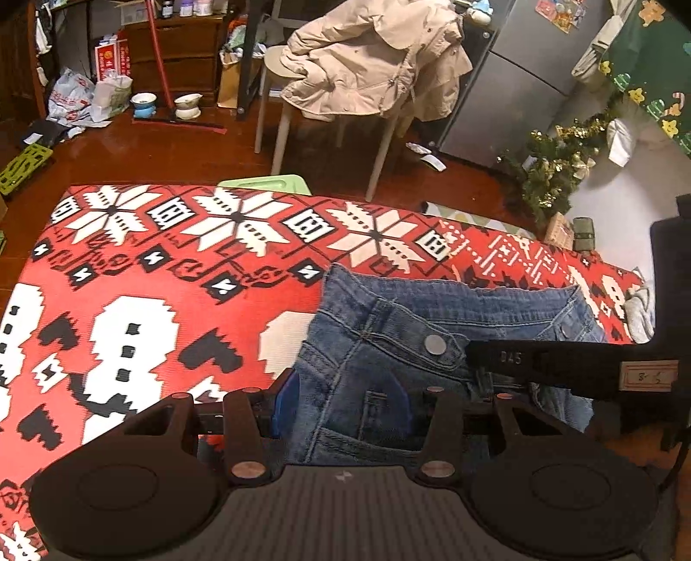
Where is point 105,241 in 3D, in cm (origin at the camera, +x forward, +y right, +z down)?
(21.0, -20.0, -5.0)

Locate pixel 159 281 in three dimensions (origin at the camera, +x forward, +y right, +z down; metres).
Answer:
(0.207, -0.135, -0.014)

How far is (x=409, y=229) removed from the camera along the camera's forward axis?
11.87 inches

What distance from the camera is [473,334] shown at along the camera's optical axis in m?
0.242

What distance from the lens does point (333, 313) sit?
21.5 centimetres

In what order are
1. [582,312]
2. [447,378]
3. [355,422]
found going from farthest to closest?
[582,312], [447,378], [355,422]

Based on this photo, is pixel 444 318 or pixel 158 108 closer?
pixel 444 318

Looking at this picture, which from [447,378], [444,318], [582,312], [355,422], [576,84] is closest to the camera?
[355,422]

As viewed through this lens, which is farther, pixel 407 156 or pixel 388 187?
pixel 407 156

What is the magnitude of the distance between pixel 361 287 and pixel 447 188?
1.168 metres

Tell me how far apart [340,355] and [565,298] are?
280 millimetres

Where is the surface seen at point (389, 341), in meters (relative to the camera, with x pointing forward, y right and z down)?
(0.215, 0.031, 0.027)

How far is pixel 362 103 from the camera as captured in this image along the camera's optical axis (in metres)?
0.664

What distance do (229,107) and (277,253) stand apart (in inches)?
53.64

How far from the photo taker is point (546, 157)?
3.564ft

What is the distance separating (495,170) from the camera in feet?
4.659

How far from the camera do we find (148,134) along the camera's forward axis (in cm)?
103.7

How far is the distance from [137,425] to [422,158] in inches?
57.82

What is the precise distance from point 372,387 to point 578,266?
377 mm

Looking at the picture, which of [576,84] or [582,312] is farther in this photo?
[576,84]

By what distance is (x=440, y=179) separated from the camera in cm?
125.6

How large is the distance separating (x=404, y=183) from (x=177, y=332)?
1130 millimetres

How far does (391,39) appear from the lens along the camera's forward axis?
54.5 cm
